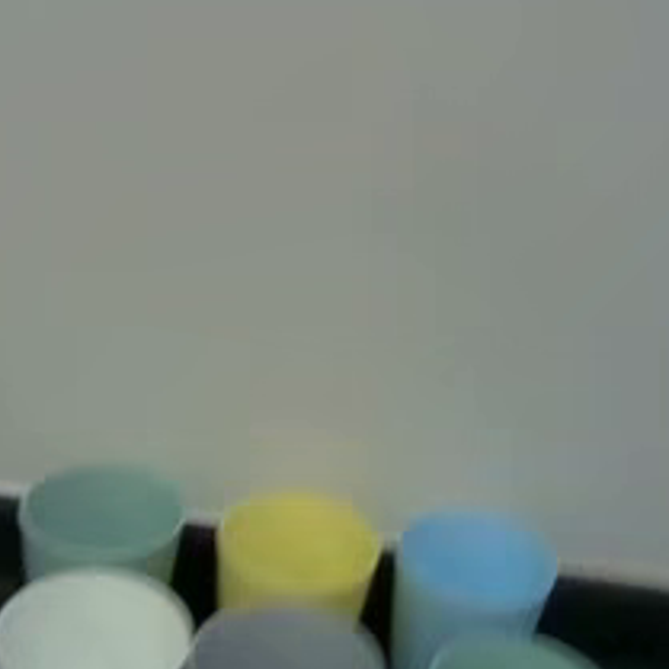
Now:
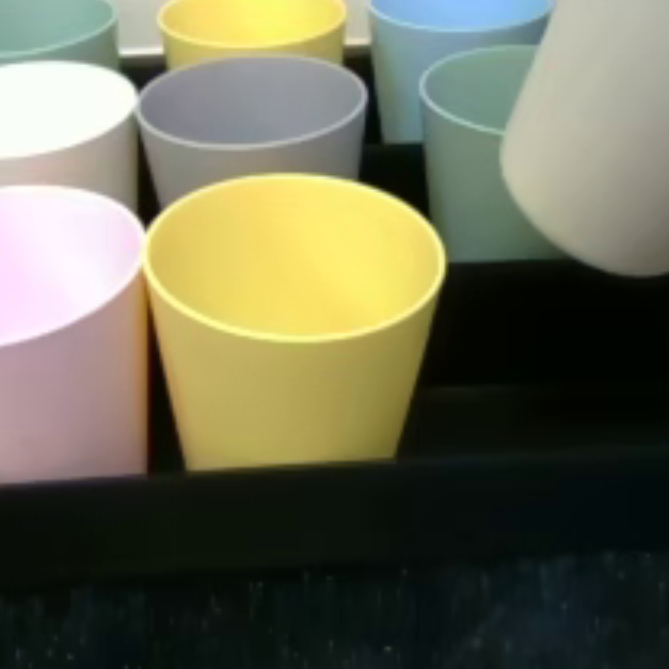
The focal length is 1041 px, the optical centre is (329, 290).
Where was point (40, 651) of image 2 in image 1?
out of view
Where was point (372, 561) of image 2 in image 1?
out of view
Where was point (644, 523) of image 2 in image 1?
out of view
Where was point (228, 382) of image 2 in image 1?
out of view
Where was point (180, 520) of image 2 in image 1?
out of view
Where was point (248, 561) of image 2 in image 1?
out of view
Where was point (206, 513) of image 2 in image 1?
out of view
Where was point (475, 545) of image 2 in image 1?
out of view
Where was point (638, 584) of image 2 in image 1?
out of view
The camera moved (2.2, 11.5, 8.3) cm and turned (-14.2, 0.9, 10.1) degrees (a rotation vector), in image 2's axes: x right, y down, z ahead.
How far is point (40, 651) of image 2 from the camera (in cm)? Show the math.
Same point in image 1: out of view, so can't triangulate
Depth ≈ 27.7 cm
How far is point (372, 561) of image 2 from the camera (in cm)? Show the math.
Same point in image 1: out of view, so can't triangulate
Depth ≈ 29.6 cm
